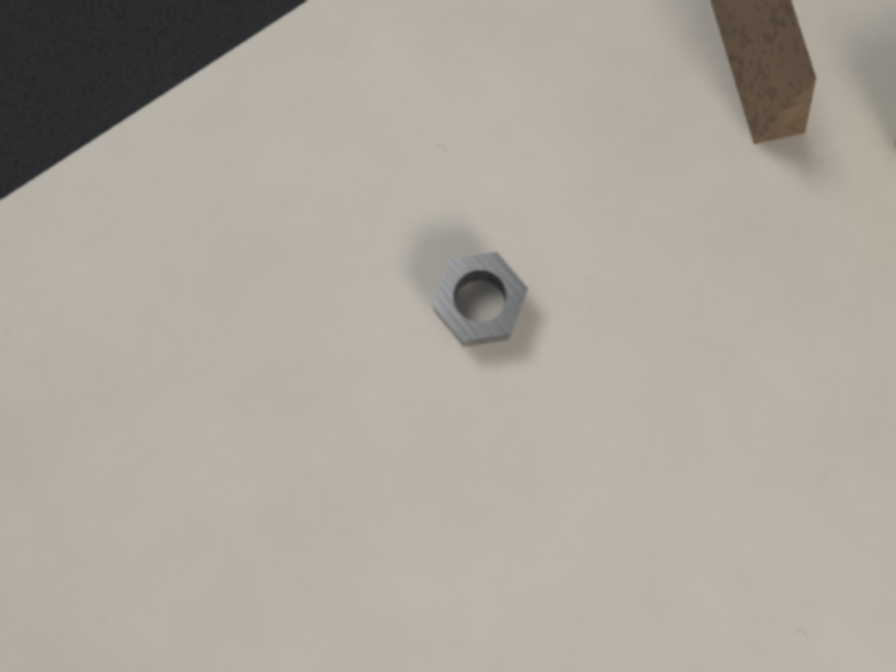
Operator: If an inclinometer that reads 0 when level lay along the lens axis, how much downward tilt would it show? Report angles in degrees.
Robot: Approximately 81 deg
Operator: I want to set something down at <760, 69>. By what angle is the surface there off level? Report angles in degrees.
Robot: Approximately 90 deg
